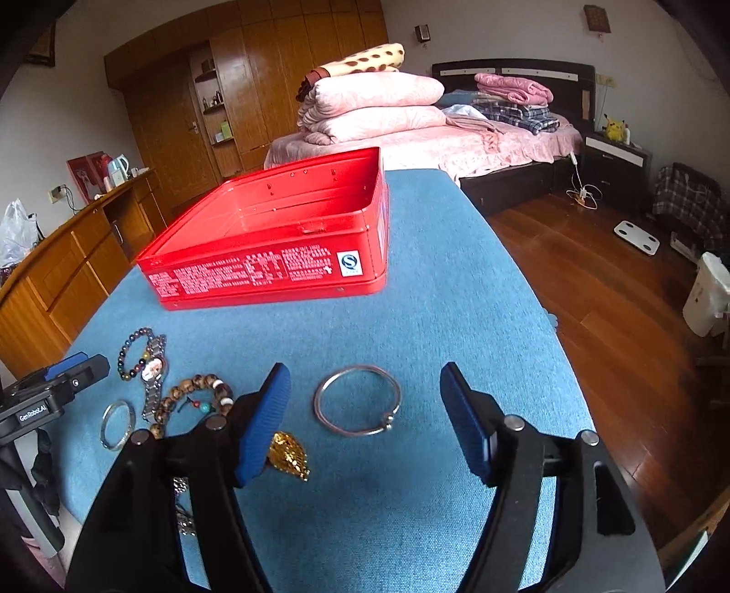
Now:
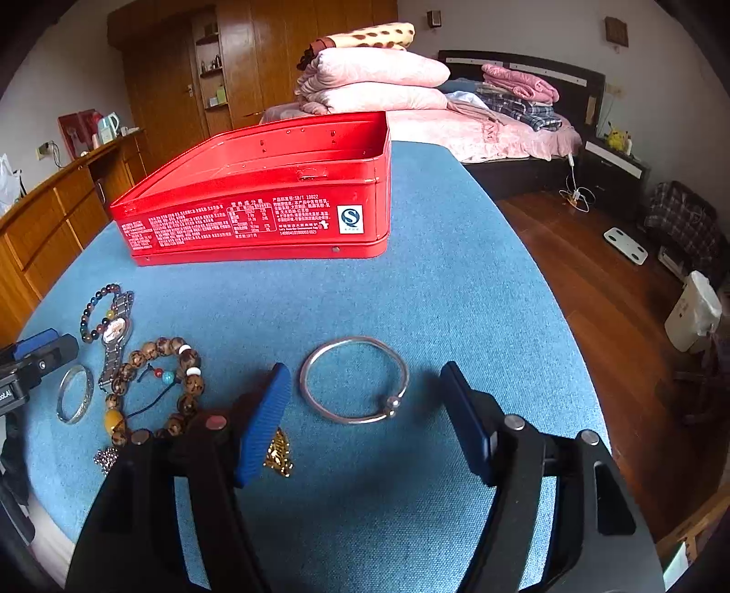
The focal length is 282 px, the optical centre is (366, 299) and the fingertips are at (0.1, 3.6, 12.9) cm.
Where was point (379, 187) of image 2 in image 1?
[371, 234]
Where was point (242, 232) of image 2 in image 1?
[258, 280]
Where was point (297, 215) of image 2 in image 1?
[303, 263]
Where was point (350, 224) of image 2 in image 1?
[350, 267]
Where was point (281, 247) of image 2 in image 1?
[293, 290]
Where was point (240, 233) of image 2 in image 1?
[257, 281]
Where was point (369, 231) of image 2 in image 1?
[367, 272]
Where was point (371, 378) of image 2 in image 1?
[372, 398]
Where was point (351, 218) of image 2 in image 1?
[350, 262]
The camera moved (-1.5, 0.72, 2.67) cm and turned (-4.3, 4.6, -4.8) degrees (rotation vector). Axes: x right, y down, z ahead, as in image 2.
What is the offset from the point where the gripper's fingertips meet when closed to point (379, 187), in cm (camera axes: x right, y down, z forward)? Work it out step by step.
In image 1: (371, 234)
Lens distortion: small
With the camera's turn undone = (371, 234) rotated by (4.3, -4.6, 4.8) degrees = (355, 211)
Shift in x = 355 − 379 = -24 px
Pixels from centre = 355 − 366 = -11 px
Depth = (focal length × move right − pixels from centre × move ahead) / shift = (282 × (-1.5) − (-11) × 2.67) / (-24) = (-423 − (-29.37)) / (-24) = -393.63 / (-24) = 16.4 cm
Right of the camera ≈ 0.8 cm
Down from the camera ≈ -6.9 cm
From the fingertips = (right, down, depth) − fingertips = (0.8, -6.9, 16.4) − (0.1, 3.6, 12.9) = (0.7, -10.5, 3.5) cm
Between the fingers? no
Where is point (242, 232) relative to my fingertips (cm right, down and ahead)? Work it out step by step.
In image 1: (258, 280)
Lens distortion: too large to triangulate
Depth by eye ≈ 17.6 cm
Right of the camera ≈ -8.5 cm
Down from the camera ≈ -4.6 cm
From the fingertips = (right, down, depth) − fingertips = (-8.5, -4.6, 17.6) − (0.1, 3.6, 12.9) = (-8.6, -8.2, 4.7) cm
Between the fingers? no
